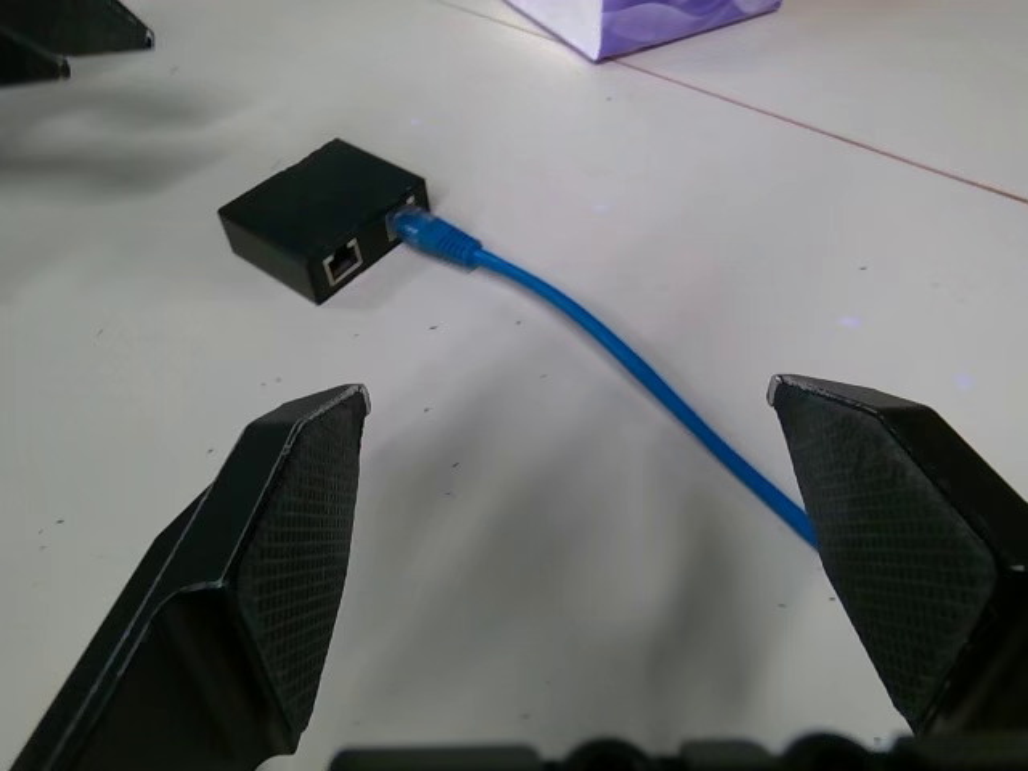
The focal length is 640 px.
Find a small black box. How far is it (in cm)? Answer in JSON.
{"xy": [312, 225], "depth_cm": 19.8}
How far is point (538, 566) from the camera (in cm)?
14.6
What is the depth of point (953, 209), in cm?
22.6
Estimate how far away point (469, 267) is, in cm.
20.7
